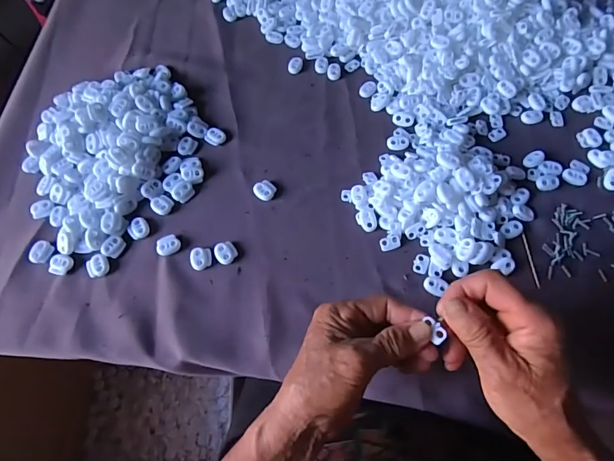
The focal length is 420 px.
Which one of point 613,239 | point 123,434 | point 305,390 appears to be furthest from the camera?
point 123,434

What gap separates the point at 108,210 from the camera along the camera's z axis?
40.8 centimetres

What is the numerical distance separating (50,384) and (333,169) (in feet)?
2.12

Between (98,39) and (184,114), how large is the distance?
0.18 metres

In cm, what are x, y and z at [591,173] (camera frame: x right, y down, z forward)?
(28.7, -5.7, 42.1)

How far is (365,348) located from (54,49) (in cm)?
52.2

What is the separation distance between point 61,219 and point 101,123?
0.11 m

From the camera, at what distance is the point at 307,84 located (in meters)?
0.48

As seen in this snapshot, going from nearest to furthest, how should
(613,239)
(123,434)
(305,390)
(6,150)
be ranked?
(305,390) < (613,239) < (6,150) < (123,434)

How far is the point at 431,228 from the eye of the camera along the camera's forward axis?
395 millimetres

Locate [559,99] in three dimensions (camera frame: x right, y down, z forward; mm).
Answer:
(276, -143, 456)

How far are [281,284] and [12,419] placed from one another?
562 millimetres

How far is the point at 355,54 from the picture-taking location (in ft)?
1.60

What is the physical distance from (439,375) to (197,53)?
0.44 m

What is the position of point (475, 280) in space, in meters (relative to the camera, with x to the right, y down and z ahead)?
(0.110, 0.033, 0.272)

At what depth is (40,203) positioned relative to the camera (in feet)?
1.37

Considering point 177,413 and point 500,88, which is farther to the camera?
point 177,413

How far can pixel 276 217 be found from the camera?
410 mm

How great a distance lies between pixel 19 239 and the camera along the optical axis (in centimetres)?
41.3

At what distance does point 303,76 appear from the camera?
48.4cm

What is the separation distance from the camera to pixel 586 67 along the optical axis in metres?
0.46

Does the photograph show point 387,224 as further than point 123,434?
No

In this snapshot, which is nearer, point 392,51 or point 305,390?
point 305,390
